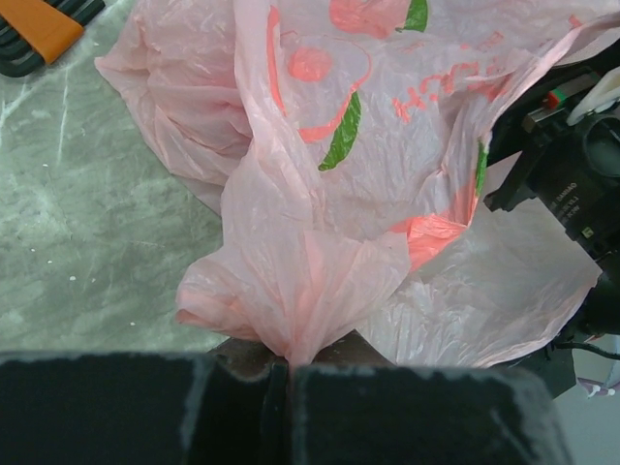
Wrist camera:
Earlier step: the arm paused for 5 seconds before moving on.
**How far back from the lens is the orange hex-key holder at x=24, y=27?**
0.24 m.

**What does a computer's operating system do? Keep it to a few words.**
Manages hardware and runs programs

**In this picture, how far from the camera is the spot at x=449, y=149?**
Approximately 0.20 m.

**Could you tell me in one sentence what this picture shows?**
A dark gripper holds a crumpled pale pink plastic bag with red and green printing over a scuffed grey-green surface, with black equipment at the right.

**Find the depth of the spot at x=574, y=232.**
0.22 m, roughly.

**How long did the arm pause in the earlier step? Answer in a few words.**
5 seconds

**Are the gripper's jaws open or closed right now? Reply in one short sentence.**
The gripper looks closed, with its jaws pinching the plastic.

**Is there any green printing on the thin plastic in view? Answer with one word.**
Yes

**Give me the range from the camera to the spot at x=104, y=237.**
About 0.26 m from the camera.

